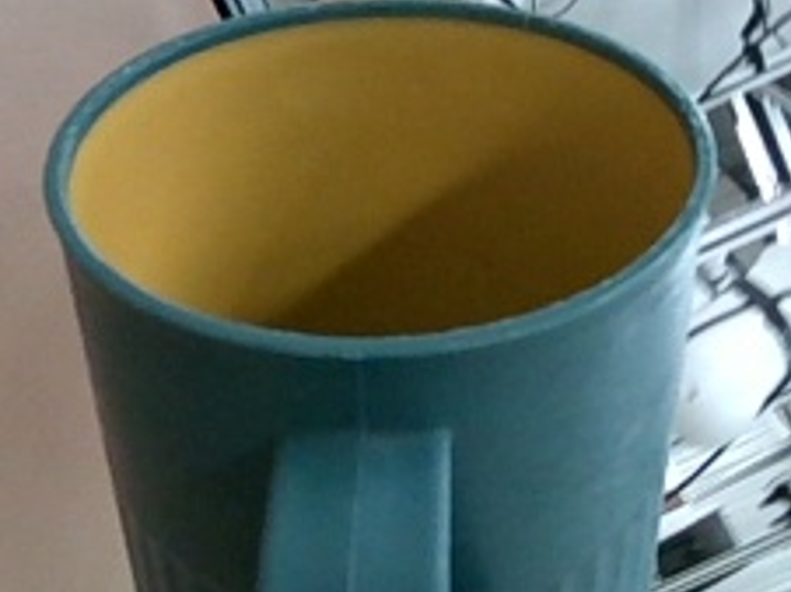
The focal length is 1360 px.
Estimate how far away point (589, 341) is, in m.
0.134
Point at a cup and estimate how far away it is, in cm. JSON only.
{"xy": [383, 239], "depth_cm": 20.3}
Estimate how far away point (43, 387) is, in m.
0.715
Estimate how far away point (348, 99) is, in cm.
19.4
